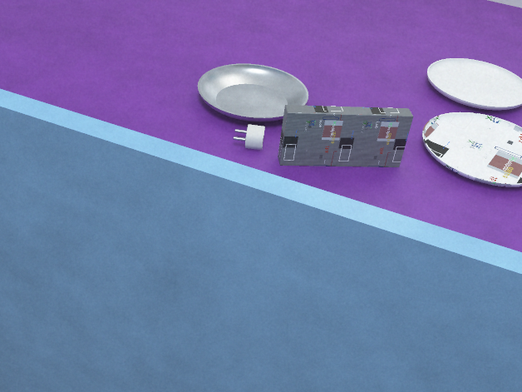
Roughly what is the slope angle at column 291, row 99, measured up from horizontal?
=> 25°
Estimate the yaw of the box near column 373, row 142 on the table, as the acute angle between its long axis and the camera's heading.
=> 79°
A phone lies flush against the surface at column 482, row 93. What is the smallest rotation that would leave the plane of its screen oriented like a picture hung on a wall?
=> 90°
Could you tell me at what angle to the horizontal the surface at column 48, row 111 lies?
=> 0°
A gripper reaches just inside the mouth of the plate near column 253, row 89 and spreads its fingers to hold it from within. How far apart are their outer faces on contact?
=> 0.16 m
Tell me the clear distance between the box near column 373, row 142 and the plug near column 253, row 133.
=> 0.02 m
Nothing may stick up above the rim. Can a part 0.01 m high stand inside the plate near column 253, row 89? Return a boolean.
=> true
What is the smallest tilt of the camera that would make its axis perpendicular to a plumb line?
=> 37°
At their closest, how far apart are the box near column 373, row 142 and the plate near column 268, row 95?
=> 0.06 m
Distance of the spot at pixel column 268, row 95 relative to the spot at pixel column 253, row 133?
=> 0.15 m
